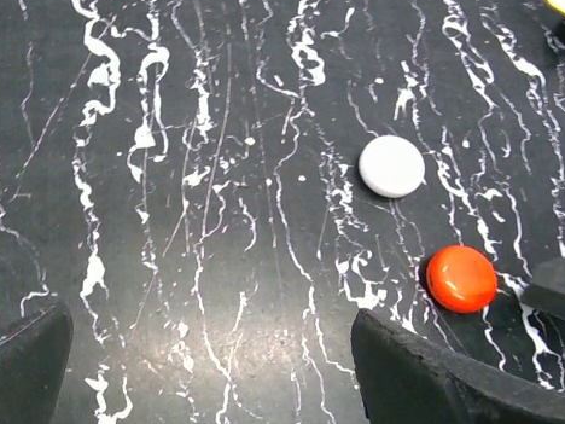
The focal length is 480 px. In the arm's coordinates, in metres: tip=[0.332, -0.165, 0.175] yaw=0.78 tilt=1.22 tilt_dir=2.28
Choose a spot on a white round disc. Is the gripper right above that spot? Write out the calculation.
White round disc: pixel (390, 162)
Going straight down, the gripper lands at: (165, 371)
Gap right in the picture: about 0.161 m
Gap up in the picture: about 0.156 m
Picture right, in the arm's axes = (cos(yaw), sin(yaw)) = (cos(0.78), sin(0.78)) = (0.711, 0.703)
Picture up, in the arm's axes = (-sin(yaw), cos(yaw)) = (-0.703, 0.711)
Move = gap right * picture right + gap up * picture up = 0.161 * (0.711, 0.703) + 0.156 * (-0.703, 0.711) = (0.005, 0.224) m
Goal = tip + move = (0.332, -0.165) + (0.005, 0.224) = (0.337, 0.059) m
Length of the move = sqrt(0.005^2 + 0.224^2) = 0.224 m
Lined up (within 0.02 m)? 0.224 >= 0.02, so no
